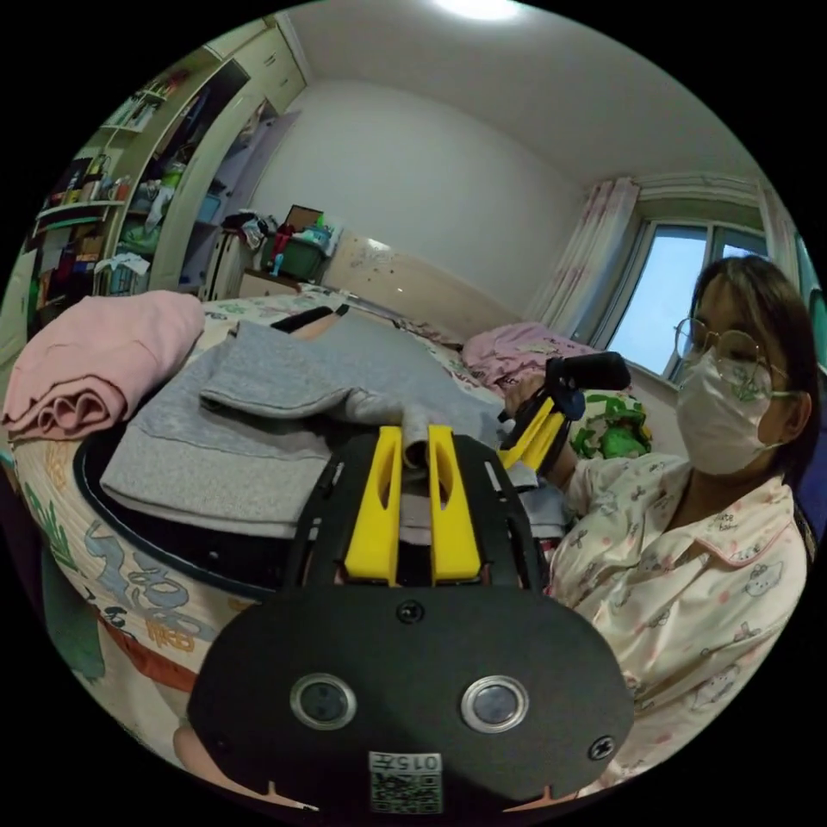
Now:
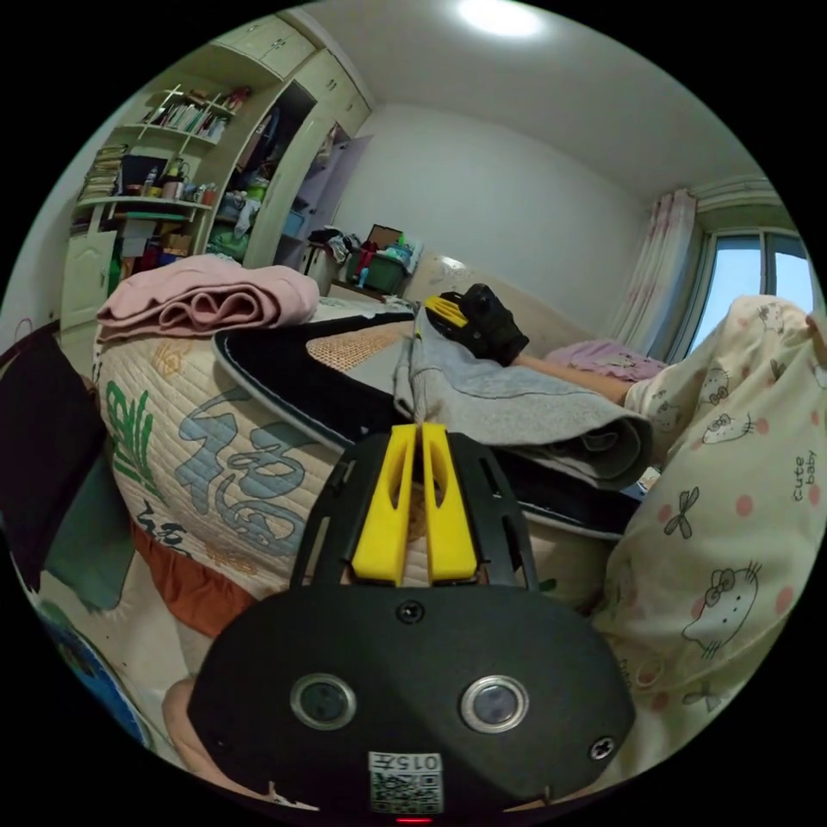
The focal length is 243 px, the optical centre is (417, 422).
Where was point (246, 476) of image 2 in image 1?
[148, 591]
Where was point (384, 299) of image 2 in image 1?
[300, 287]
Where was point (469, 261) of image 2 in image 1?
[394, 244]
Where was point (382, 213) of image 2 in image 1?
[304, 193]
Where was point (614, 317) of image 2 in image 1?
[540, 298]
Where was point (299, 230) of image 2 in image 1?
[214, 214]
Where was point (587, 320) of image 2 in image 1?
[513, 302]
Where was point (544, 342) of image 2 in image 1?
[468, 324]
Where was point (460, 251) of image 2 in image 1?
[384, 234]
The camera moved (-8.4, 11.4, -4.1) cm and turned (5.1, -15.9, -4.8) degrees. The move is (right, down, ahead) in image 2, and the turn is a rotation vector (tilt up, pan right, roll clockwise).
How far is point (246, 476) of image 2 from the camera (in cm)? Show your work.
Match in image 1: (148, 591)
Lens distortion: too large to triangulate
Estimated depth ≈ 21.6 cm
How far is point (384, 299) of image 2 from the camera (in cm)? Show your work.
Match in image 1: (300, 287)
Lens distortion: too large to triangulate
Estimated depth ≈ 224.5 cm
